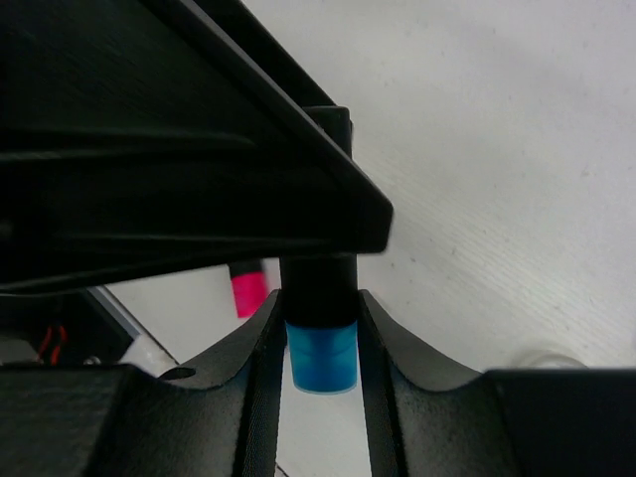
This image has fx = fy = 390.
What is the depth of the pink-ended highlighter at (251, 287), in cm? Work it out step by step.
Physical span ≈ 2.7 cm
Edge pixels: (232, 291), (267, 285)
Span in the image = √((267 − 232)² + (291 − 285)²) = 36 px
Depth = focal length × physical span / span in the image = 390 × 2.7 / 36 = 29.2 cm
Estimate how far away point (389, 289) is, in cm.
29.5
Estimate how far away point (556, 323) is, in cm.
26.5
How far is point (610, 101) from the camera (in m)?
0.275
